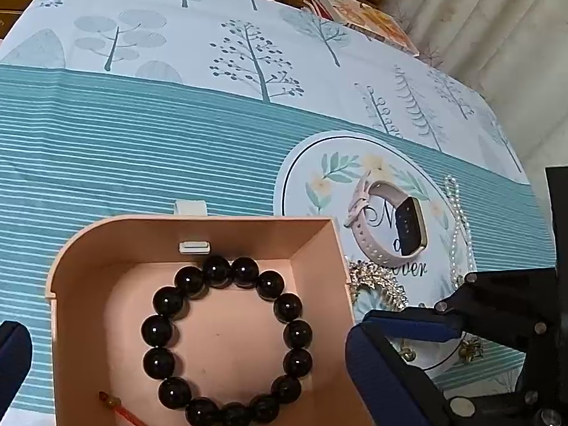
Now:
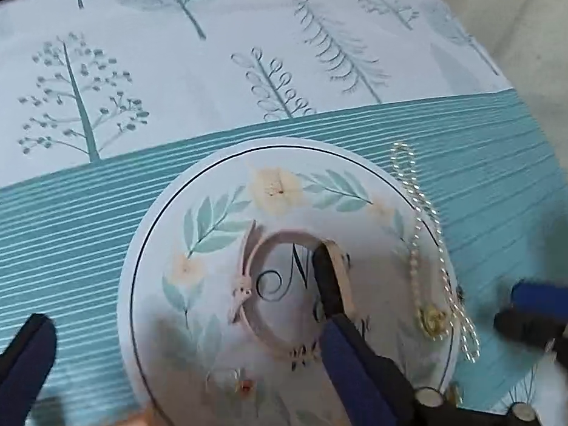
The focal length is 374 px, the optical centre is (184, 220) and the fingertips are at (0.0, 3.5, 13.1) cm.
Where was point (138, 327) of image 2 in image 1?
[286, 204]
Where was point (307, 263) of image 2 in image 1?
[392, 214]
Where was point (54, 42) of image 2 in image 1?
[237, 21]
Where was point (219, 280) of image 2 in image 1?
[341, 199]
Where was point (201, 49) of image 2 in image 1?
[336, 71]
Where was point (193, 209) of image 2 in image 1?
[327, 154]
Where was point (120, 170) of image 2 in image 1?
[282, 113]
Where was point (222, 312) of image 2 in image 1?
[341, 218]
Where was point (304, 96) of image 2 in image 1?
[396, 126]
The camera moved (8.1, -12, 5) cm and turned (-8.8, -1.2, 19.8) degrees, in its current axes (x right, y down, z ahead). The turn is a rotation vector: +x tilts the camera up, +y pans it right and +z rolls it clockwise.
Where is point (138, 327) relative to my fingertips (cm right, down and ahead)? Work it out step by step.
Match in image 1: (286, 204)
Lens distortion: small
With the camera's turn undone = (286, 204) rotated by (8.8, 1.2, -19.8) degrees = (275, 110)
Disparity in y = 110 - 327 = -217 px
Pixels from centre = 110 - 220 = -110 px
Depth = (focal length * move down - pixels from centre * move ahead) / disparity = (374 * (-12) - (-110) * 5) / (-217) = (-4488 - (-550)) / (-217) = -3938 / (-217) = 18.1 cm
Right of the camera: about -2.3 cm
Down from the camera: about 5.4 cm
From the fingertips = (right, down, depth) - fingertips = (-2.3, 5.4, 18.1) - (0.0, 3.5, 13.1) = (-2.3, 1.9, 5.0) cm
Would closing now pinch that exact spot? no
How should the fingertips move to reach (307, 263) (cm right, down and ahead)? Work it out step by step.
Match in image 1: (392, 214)
Lens distortion: too large to triangulate
Depth by eye: about 19.4 cm
Right of the camera: about 6.7 cm
Down from the camera: about 2.4 cm
From the fingertips = (right, down, depth) - fingertips = (6.7, 2.4, 19.4) - (0.0, 3.5, 13.1) = (6.7, -1.1, 6.3) cm
Would closing now pinch that exact spot? no
